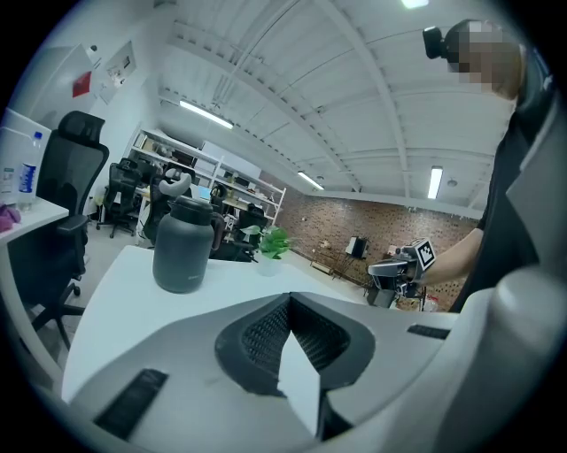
range delta point 345,188 minus point 363,127 (meters):
2.58
farther target (point 326,158, point 243,272):
point 326,158
point 370,154 range from camera (meters):
2.30
camera-to-point 233,132 distance (meters):
2.74
point 186,250 camera distance (meters):
0.24
real distance point 326,158 to point 363,127 (meters):
1.41
